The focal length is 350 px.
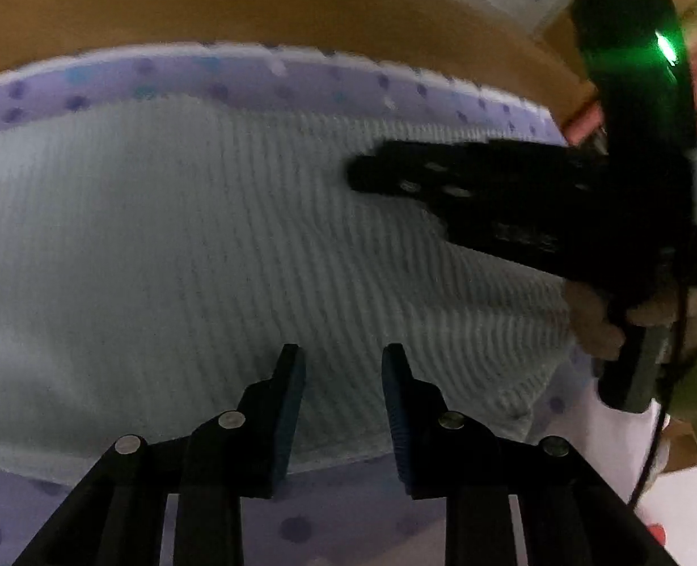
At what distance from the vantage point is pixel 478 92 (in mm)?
299

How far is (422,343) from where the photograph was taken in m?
0.153

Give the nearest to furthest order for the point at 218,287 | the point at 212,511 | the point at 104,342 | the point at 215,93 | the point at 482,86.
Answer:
the point at 212,511, the point at 104,342, the point at 218,287, the point at 215,93, the point at 482,86

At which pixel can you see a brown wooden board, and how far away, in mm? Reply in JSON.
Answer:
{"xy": [233, 8], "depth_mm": 158}

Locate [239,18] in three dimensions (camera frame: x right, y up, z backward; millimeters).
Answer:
(-69, 166, -167)

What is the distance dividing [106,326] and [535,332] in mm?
202

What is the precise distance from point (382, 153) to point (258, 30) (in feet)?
0.410

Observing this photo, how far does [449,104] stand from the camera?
0.265m

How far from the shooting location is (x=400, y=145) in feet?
0.565

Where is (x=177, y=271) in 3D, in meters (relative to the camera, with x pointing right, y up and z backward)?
(-0.067, 0.004, -0.126)

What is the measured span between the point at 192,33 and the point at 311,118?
0.101 m

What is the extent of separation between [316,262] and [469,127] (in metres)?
0.202

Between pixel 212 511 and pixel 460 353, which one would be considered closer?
pixel 212 511

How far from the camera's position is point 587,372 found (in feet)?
0.688

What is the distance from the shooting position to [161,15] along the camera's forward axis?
140 millimetres

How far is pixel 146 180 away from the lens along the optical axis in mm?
131

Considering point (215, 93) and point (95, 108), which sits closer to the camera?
point (95, 108)

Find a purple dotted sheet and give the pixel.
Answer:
(6, 110)

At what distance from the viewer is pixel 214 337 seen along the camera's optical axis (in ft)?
0.405
